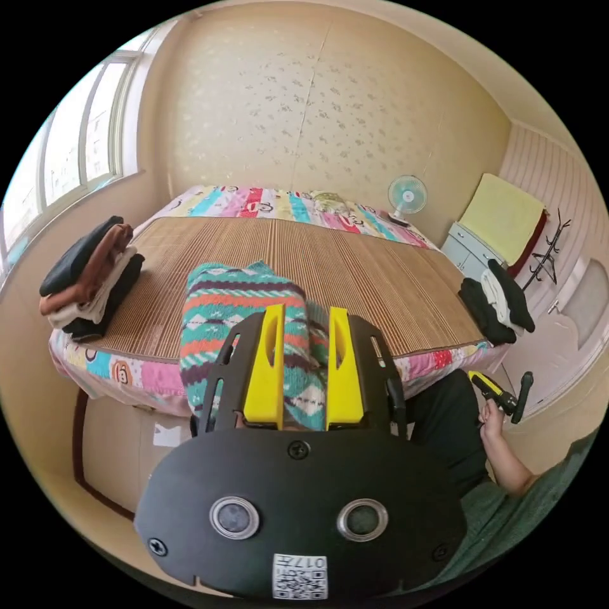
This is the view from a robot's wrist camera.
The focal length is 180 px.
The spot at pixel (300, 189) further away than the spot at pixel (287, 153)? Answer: yes
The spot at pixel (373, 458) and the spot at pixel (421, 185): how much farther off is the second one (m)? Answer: 1.15 metres
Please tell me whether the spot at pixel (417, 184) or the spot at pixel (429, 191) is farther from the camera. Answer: the spot at pixel (429, 191)
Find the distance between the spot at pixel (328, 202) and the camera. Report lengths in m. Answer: 1.36 metres
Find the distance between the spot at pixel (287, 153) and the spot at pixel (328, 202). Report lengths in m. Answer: 0.59 metres
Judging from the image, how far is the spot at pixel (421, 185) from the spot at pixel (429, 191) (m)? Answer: 0.41 metres
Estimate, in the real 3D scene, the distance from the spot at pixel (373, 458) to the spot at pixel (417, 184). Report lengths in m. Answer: 1.91 metres
